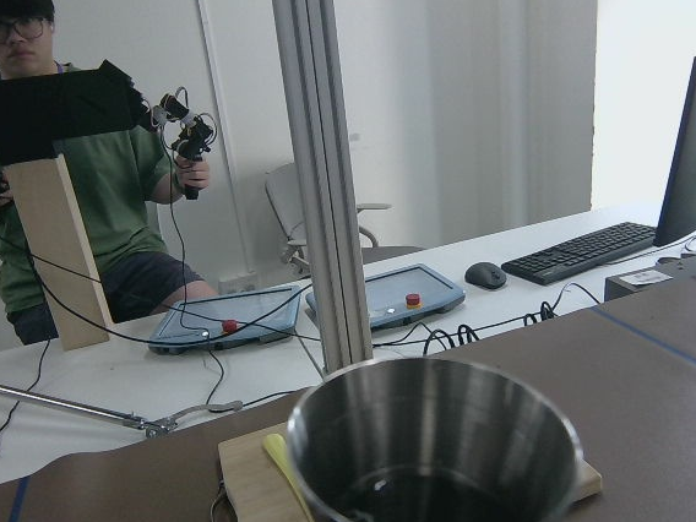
| far object the surface at (505, 276) vs the surface at (164, 413) | The surface at (505, 276) |
| far object the surface at (403, 261) vs the surface at (333, 153) | The surface at (403, 261) |
| far object the surface at (571, 279) vs the surface at (619, 228) | The surface at (619, 228) |
| depth reading for the surface at (587, 392) | 0.67 metres |
